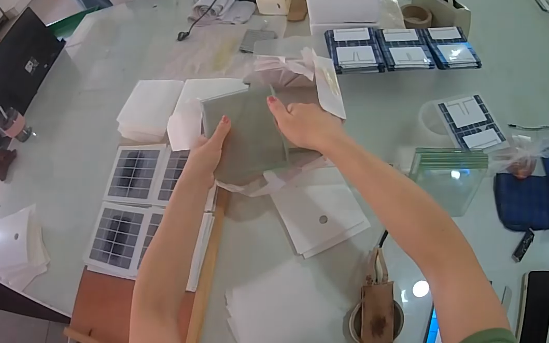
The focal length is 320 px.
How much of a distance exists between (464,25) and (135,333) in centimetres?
91.8

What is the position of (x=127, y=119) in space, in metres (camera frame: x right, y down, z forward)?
(-0.342, -0.120, 0.680)

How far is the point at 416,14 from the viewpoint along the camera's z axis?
0.721 meters

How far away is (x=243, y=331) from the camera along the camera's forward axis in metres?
0.479

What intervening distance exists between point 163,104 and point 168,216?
0.346m

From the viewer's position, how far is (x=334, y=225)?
0.548 m

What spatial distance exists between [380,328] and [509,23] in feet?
3.616

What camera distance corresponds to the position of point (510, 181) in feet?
1.720

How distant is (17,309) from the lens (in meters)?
0.747

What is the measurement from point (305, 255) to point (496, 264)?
0.372 meters

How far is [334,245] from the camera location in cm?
54.3

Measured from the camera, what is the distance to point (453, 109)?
1.742 ft

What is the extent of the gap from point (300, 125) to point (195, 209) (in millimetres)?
197

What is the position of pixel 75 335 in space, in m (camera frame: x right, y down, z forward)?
(-0.377, 0.338, 0.477)

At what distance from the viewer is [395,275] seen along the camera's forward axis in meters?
0.477

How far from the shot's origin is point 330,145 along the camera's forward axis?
391 millimetres

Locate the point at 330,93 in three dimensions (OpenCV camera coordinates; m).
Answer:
(0.088, -0.117, 0.472)
